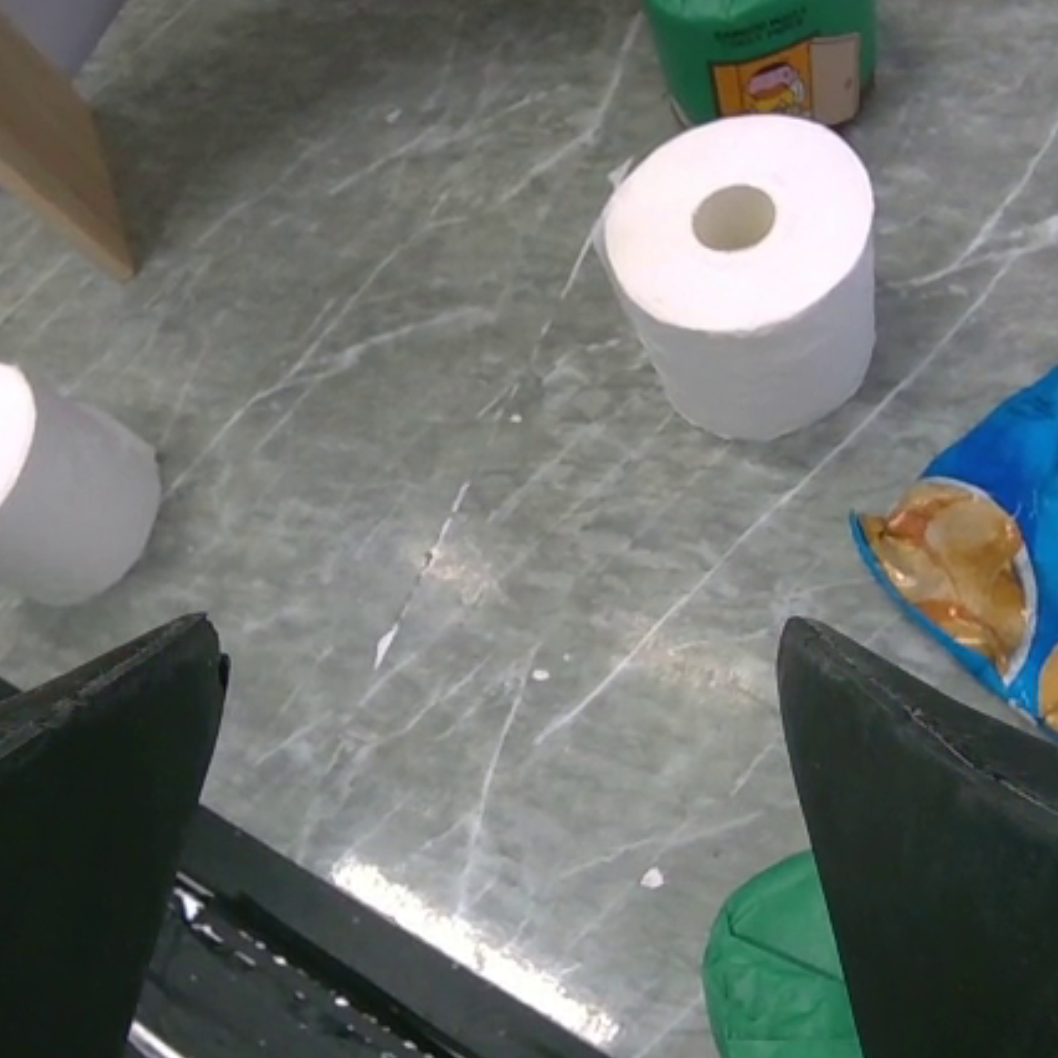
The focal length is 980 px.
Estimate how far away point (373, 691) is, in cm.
50.1
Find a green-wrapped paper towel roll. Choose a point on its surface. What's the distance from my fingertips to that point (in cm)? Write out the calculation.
Where the fingertips would meet: at (496, 643), depth ≈ 14.9 cm
Green-wrapped paper towel roll: at (763, 16), depth ≈ 44.6 cm
Forward = object depth - fingertip depth = 44.6 - 14.9 = 29.7 cm
Right of the fingertips ≈ 11.3 cm
Down from the fingertips ≈ -25.2 cm
Straight-line distance = √(forward² + right² + down²) = √(29.7² + 11.3² + (-25.2)²) = 40.6 cm
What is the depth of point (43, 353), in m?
0.68
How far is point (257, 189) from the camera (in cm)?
66.7
